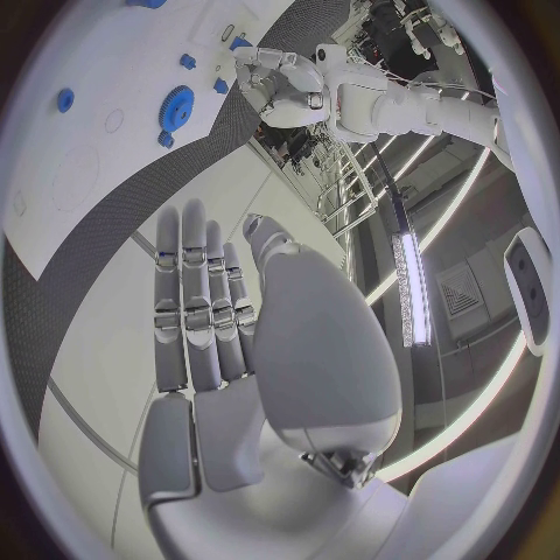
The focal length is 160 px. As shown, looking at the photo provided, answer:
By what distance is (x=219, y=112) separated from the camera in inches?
9.53

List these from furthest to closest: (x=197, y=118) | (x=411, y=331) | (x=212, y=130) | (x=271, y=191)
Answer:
(x=271, y=191) → (x=411, y=331) → (x=212, y=130) → (x=197, y=118)

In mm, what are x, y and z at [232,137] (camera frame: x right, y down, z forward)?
(-131, -357, 406)

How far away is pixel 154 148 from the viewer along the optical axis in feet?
0.515

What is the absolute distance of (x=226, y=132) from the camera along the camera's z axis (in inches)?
13.61

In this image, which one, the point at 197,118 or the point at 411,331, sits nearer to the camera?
the point at 197,118

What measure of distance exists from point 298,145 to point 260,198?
83.4 cm

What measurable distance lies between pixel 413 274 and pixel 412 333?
0.613 feet

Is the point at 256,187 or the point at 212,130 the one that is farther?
the point at 256,187

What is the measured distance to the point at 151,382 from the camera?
0.771 m

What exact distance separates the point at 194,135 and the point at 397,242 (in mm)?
747

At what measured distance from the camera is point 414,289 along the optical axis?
1.554 feet

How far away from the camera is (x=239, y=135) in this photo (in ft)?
1.476

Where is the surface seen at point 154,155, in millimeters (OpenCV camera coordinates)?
(-179, -148, 166)

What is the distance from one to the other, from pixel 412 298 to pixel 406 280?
61 mm

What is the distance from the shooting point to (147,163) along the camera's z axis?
164 millimetres

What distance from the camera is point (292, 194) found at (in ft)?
3.692

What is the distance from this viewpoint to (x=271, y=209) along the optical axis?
1.175 metres

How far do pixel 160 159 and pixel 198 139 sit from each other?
4.06 inches

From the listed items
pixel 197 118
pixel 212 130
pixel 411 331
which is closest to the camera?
pixel 197 118

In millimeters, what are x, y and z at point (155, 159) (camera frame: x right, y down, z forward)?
(-182, -148, 173)

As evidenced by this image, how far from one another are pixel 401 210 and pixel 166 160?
825mm
